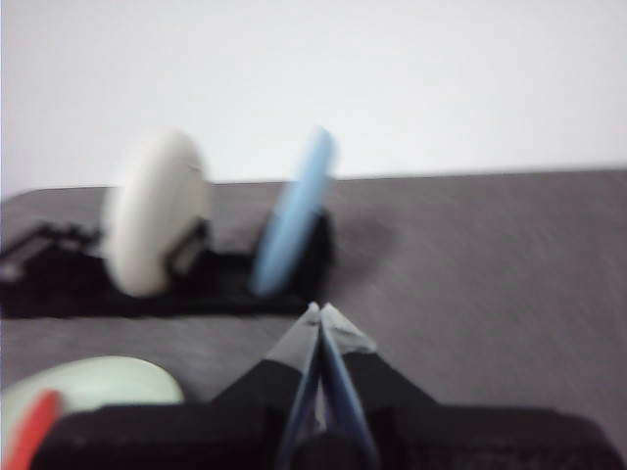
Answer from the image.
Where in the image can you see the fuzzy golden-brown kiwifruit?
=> no fuzzy golden-brown kiwifruit in view
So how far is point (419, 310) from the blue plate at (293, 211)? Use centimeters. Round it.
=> 18 centimeters
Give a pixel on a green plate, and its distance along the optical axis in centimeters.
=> (89, 392), 42 centimeters
